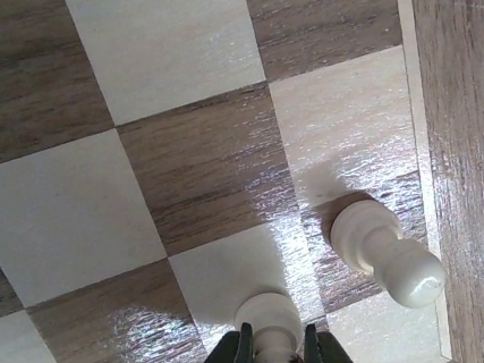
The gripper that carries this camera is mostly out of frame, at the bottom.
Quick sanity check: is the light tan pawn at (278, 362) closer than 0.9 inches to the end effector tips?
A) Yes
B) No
A
